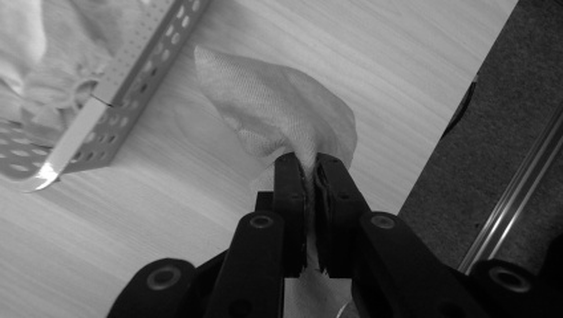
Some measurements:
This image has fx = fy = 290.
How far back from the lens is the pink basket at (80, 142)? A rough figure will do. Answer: Around 16 cm
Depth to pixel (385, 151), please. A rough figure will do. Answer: Around 25 cm
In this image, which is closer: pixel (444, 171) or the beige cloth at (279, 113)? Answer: The beige cloth at (279, 113)
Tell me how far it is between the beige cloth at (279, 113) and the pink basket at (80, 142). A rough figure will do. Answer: Around 12 cm
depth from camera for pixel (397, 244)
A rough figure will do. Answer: Around 6 cm
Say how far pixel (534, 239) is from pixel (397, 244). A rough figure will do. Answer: Around 130 cm
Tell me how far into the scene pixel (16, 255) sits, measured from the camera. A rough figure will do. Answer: Around 24 cm
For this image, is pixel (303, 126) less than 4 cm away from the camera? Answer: No
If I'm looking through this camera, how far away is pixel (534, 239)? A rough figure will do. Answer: Around 100 cm
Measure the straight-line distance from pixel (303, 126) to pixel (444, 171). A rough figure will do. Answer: Around 102 cm
